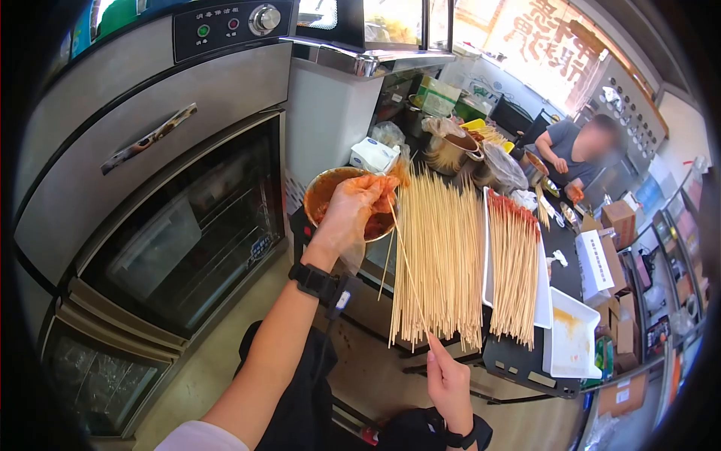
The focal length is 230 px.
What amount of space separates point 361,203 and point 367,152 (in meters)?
0.303

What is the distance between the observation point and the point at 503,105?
1.793 meters

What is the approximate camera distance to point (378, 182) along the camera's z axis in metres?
0.328

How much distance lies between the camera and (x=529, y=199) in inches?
26.13

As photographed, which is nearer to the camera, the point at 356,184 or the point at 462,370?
the point at 462,370

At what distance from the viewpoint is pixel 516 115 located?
1792 mm

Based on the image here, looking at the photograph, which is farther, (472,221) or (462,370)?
(472,221)

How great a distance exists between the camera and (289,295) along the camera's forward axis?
26.7 cm

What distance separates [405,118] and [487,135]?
47.9 centimetres

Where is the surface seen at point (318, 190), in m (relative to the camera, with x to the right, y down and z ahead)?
(-0.084, -0.062, 0.400)

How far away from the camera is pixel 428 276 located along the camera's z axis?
0.448 metres

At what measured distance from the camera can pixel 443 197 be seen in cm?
60.1

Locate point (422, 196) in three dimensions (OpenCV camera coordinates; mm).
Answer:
(146, -76, 583)

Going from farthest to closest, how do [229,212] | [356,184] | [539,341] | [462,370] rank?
[229,212] > [539,341] > [356,184] > [462,370]

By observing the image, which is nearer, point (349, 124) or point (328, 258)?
point (328, 258)

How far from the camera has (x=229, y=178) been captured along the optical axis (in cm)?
53.9

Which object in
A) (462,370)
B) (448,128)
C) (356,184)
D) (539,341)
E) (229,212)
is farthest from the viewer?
(229,212)

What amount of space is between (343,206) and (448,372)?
0.255 meters

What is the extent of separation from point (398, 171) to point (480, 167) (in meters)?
0.303

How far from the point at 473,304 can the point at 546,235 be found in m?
0.546

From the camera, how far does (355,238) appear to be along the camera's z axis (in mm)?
298

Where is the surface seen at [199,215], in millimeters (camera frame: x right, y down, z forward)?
(-477, -30, 540)

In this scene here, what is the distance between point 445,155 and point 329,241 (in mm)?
528
